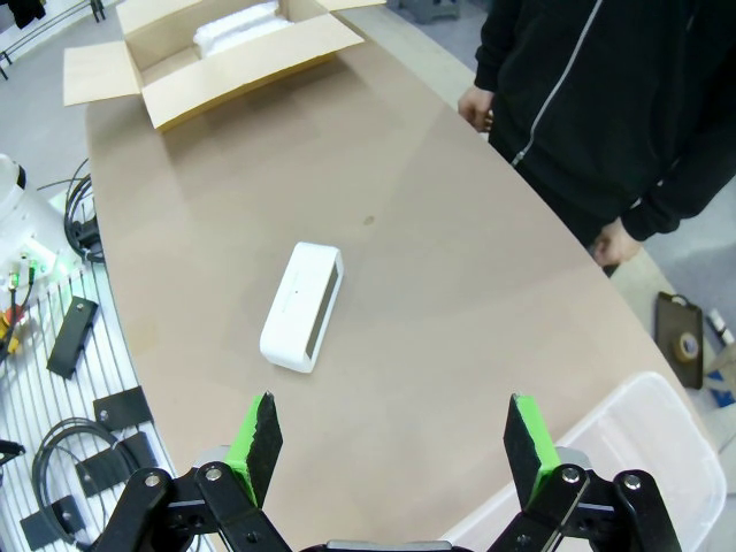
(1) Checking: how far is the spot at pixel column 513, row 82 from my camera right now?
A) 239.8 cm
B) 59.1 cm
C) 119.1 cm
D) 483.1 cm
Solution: B
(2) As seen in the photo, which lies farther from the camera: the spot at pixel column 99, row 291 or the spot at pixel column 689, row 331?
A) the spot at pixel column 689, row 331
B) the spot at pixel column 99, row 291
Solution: A
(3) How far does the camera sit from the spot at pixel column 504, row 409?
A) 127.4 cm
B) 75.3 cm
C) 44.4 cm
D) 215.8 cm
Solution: C
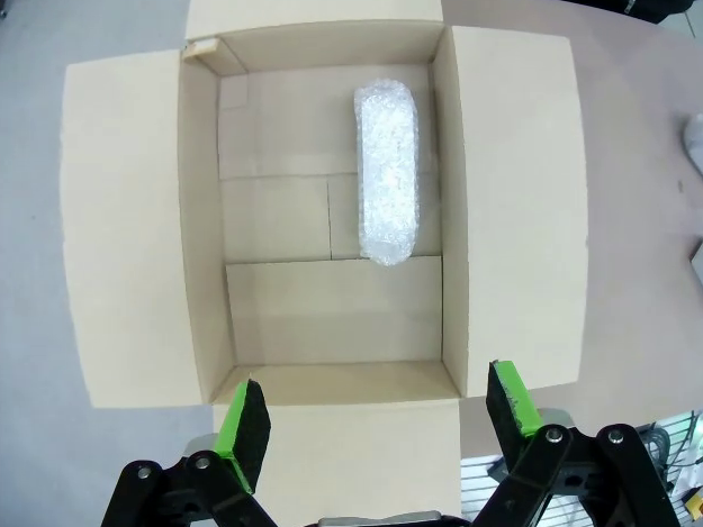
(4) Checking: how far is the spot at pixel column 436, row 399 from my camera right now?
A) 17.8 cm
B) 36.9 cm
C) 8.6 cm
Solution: B
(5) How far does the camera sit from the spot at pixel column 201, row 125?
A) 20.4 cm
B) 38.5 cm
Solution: B
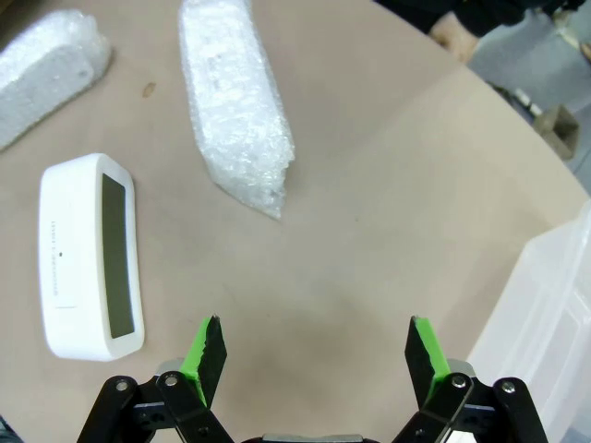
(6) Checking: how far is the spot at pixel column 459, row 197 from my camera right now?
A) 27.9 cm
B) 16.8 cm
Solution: A
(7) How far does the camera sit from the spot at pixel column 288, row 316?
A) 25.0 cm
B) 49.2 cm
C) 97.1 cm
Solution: A
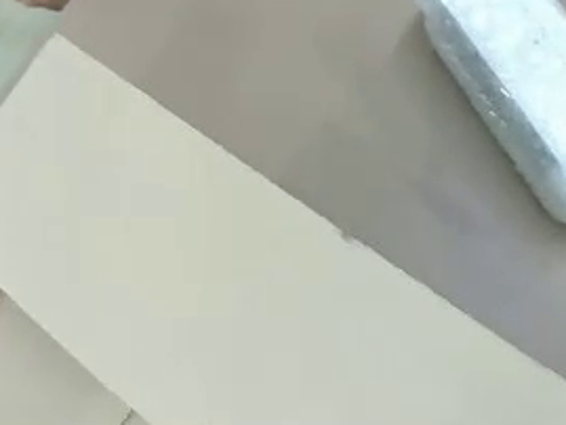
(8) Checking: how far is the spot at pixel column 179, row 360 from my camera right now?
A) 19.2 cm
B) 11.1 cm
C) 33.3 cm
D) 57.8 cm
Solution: C
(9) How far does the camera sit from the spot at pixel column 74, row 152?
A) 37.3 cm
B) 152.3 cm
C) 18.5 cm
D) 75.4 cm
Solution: A
